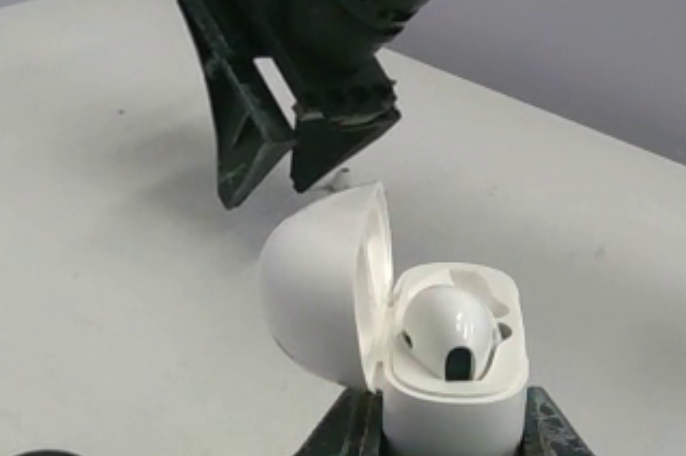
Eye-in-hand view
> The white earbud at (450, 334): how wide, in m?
The white earbud at (450, 334): about 0.014 m.
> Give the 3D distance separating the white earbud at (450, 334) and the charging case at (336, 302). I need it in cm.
My estimate is 1.7 cm.
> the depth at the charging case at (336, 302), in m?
Somewhere near 0.114 m.
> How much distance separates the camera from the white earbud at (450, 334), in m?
It's roughly 0.119 m from the lens.
